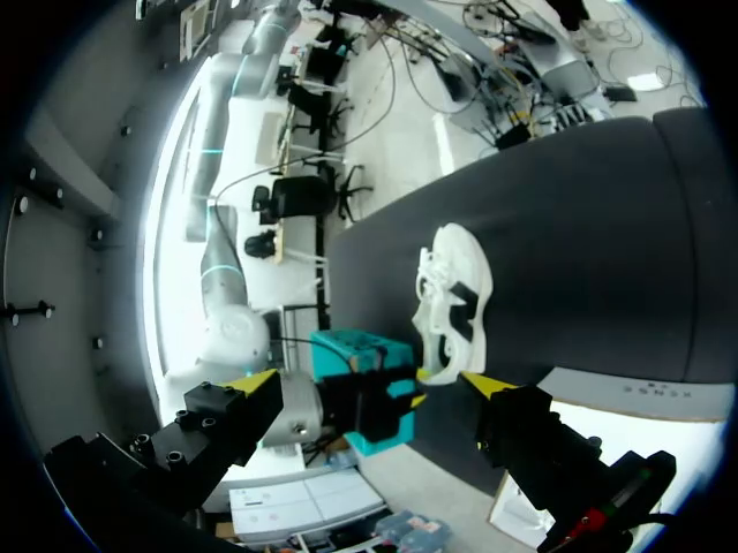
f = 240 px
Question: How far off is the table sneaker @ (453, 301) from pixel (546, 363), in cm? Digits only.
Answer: 19.0

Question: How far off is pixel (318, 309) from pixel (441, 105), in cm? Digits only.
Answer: 292.1

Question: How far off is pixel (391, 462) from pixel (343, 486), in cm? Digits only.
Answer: 100.6

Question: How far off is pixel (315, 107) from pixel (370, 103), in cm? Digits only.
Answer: 80.9

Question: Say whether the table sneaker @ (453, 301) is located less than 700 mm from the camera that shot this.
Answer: Yep

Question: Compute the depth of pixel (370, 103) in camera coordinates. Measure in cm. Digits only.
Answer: 224.6

